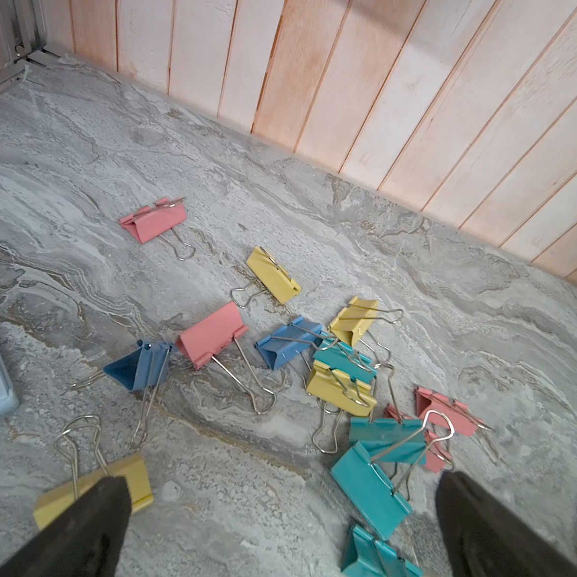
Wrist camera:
In a mirrored copy of this image, which would be further left, the yellow binder clip near (269,271) or the teal clip near (373,566)?
Answer:
The teal clip
If a strip of tape covers one side edge of the picture far enough to hide the teal clip near (373,566) but not the yellow binder clip near (269,271), which edge is it on: left or right?
Answer:
Right
Moving at the same steady speed straight from the camera, which could the gripper reach first, the teal clip near (373,566) or the yellow binder clip near (269,271)?
Answer:
The teal clip
Suppose scene points in front of the lens get negative z values. Which object's z is the maximum of the two, the yellow binder clip near (269,271) or the teal clip near (373,566)?
Answer:
The teal clip
